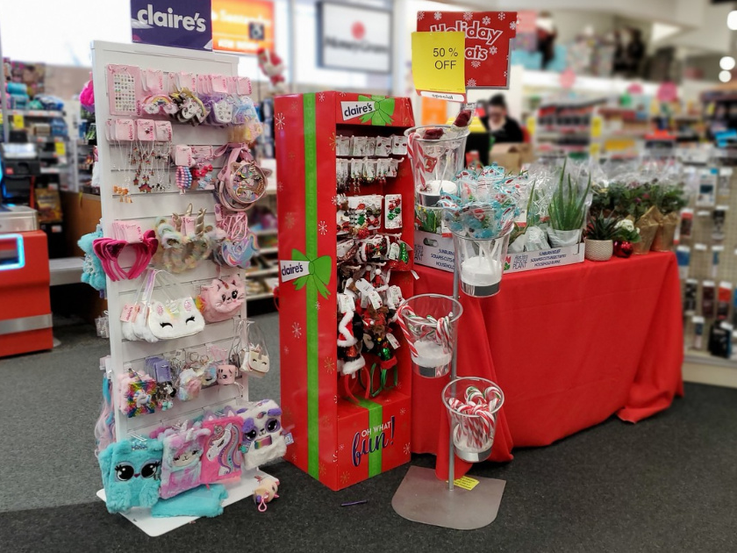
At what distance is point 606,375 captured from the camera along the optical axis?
3.38 m

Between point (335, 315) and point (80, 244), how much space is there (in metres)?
0.98

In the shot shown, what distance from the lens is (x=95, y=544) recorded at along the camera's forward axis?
7.83ft

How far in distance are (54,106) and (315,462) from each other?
372cm

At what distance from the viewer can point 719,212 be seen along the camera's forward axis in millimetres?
4035

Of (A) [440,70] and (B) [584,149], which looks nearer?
(A) [440,70]

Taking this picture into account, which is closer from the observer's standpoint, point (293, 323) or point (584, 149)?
point (293, 323)

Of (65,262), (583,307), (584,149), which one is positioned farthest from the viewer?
(584,149)

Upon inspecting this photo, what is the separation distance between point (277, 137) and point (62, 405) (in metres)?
1.96

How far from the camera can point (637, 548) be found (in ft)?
7.85

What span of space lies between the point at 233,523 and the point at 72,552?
55 centimetres

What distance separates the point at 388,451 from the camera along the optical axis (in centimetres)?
293

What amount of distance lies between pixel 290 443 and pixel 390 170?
126cm

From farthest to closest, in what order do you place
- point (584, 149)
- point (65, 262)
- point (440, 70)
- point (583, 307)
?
1. point (584, 149)
2. point (65, 262)
3. point (583, 307)
4. point (440, 70)

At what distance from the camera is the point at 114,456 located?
246cm

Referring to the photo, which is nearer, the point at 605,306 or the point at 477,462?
the point at 477,462

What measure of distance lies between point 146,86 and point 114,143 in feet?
0.77

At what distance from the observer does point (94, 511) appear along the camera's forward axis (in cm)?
260

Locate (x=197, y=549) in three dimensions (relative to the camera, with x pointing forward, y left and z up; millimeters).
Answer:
(2367, 604, -966)

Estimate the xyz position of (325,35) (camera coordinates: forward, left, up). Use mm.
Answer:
(8404, 548, 3058)

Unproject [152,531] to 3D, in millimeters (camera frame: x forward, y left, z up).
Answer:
(2458, 793, -936)

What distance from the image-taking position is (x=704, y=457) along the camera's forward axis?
10.2 feet

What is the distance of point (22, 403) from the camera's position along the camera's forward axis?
362 cm
